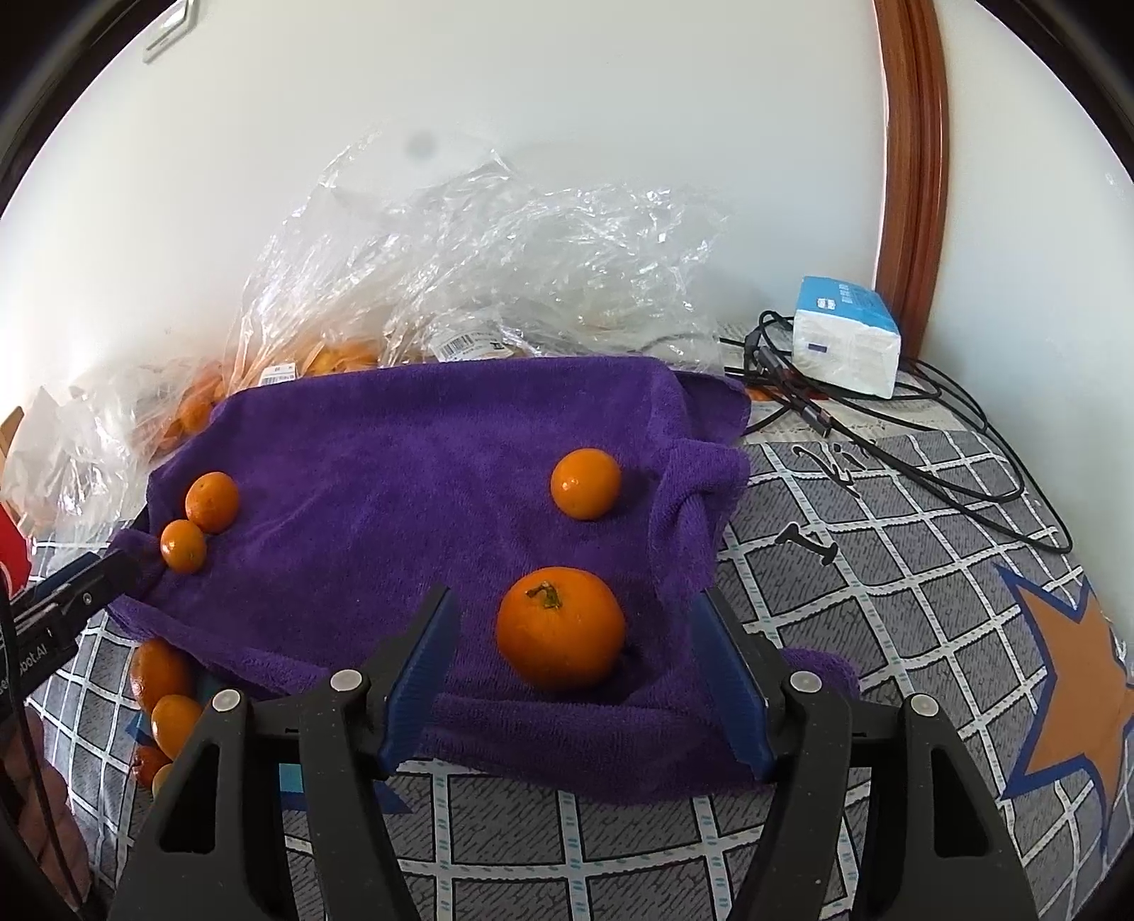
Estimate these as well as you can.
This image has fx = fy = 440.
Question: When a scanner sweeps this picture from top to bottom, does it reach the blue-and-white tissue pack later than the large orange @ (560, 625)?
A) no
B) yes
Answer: A

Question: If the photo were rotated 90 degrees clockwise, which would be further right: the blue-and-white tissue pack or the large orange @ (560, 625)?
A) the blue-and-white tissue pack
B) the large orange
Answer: A

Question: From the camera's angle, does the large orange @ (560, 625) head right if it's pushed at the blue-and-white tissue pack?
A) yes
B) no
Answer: A

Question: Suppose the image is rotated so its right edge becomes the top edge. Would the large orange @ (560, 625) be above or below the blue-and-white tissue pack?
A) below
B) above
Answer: A

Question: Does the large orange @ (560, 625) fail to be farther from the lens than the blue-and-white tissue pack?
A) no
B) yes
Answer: B

